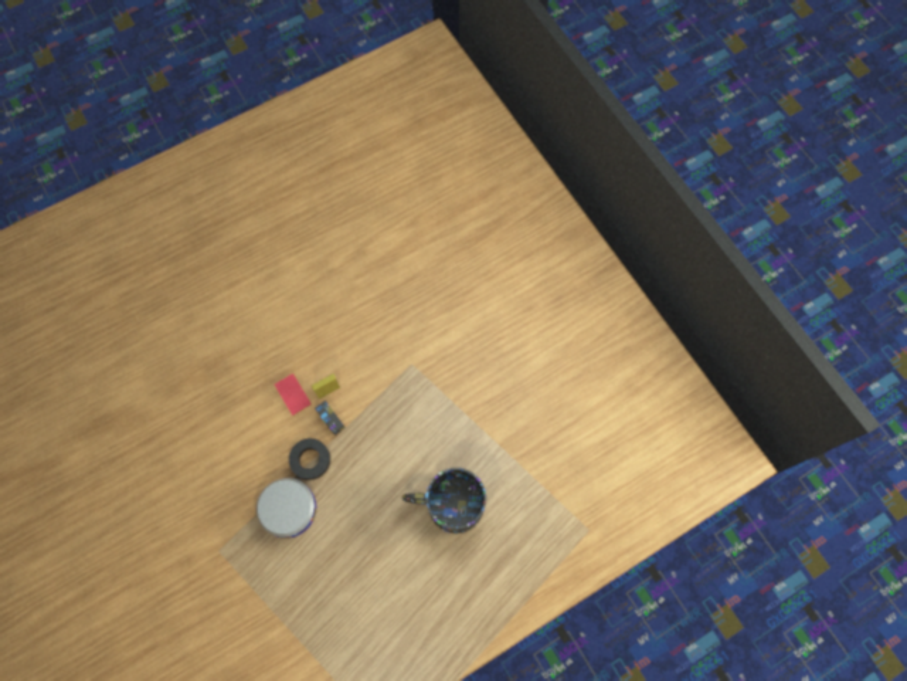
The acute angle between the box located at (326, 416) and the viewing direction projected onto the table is 38°.
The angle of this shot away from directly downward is 20°.
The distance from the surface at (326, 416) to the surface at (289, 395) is 8 cm.
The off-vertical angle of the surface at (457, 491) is 90°.
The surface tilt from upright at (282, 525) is 89°.
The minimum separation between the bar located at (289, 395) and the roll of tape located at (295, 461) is 5 cm.
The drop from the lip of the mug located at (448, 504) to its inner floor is 7 cm.
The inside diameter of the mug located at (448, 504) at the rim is 8 cm.
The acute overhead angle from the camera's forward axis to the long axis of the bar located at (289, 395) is 32°.
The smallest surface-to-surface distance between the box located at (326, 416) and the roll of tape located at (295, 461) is 2 cm.
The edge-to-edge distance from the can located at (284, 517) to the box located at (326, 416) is 9 cm.
